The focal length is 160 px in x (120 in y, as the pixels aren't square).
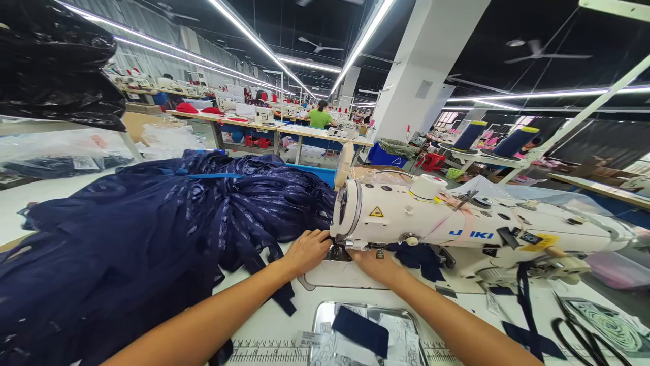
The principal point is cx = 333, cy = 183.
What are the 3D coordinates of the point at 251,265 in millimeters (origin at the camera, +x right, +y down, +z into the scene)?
(-150, 201, 296)

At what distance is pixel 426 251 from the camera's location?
1.358 ft

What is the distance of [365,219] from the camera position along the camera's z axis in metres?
0.22

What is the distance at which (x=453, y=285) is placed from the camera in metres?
0.35

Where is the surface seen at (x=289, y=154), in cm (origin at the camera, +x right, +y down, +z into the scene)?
(-74.4, -64.2, 274.1)

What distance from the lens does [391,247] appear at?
39.8 cm

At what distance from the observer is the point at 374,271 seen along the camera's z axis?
298mm

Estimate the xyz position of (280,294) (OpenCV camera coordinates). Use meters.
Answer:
(-0.090, 0.251, 0.273)

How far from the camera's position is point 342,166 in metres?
0.26

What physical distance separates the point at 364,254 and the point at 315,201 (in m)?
0.21

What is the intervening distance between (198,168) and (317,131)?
68.23 inches

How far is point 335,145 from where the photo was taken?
2203 millimetres

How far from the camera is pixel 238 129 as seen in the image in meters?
1.83

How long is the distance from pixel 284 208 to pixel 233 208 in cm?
9.9

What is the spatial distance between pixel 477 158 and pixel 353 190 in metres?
0.56

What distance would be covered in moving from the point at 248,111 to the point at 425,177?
2082 mm

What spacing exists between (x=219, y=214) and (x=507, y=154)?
2.650 feet

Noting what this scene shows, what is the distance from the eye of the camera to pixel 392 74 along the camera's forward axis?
2326mm
